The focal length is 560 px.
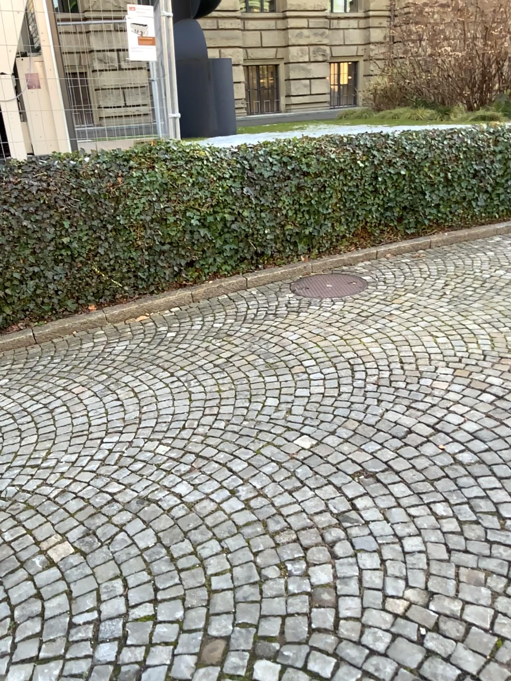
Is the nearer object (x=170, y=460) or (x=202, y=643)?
(x=202, y=643)

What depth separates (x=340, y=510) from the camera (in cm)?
252

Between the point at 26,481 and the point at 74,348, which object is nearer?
the point at 26,481

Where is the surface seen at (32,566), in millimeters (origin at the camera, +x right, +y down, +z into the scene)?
(-944, 992, 2385)

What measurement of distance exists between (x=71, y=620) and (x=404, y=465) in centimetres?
165

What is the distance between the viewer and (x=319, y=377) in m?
3.75

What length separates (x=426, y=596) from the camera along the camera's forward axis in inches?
80.0

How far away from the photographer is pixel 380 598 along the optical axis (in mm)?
2031

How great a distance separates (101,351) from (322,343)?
5.83 ft

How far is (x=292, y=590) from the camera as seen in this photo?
2.10m

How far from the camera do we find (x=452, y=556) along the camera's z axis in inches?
86.8

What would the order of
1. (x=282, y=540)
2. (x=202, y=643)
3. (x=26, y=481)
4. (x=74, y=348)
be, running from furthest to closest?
(x=74, y=348) > (x=26, y=481) > (x=282, y=540) > (x=202, y=643)

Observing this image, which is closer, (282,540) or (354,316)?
(282,540)

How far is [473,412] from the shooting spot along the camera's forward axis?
10.5 feet

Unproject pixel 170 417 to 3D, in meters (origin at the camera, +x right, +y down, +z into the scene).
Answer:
(-0.52, 0.52, 3.45)

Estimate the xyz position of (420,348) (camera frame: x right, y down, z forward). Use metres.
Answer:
(1.19, 0.11, 4.01)

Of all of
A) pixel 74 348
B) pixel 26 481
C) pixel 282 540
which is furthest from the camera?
pixel 74 348

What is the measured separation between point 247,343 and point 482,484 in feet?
7.16

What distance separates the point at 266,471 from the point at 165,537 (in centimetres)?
64

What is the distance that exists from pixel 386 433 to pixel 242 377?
3.75ft

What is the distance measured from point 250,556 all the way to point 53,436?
164 centimetres

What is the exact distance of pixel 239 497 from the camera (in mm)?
2688

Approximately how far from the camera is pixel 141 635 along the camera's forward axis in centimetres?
197
